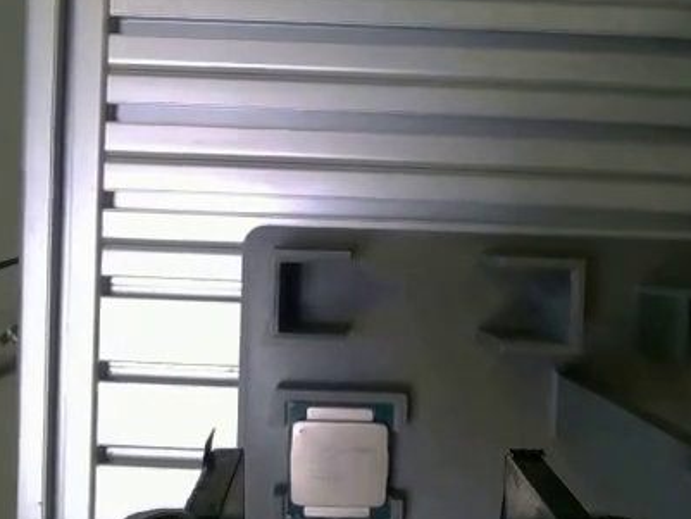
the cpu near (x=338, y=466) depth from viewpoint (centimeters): 29.6
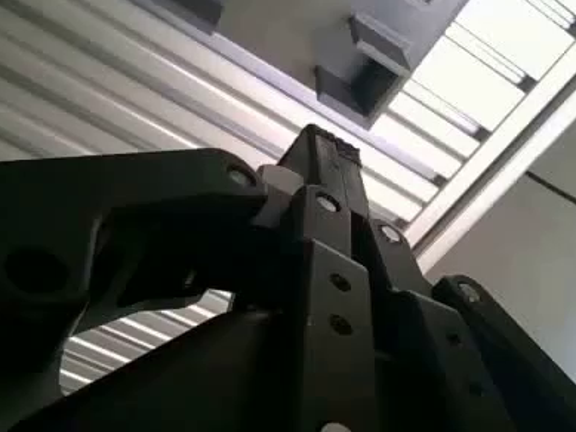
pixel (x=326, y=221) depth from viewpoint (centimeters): 11.1
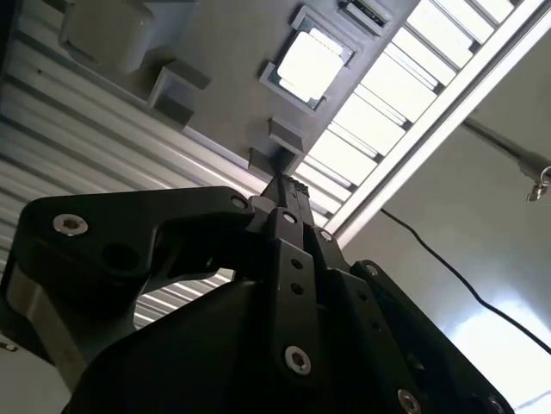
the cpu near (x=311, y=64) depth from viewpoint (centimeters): 26.8
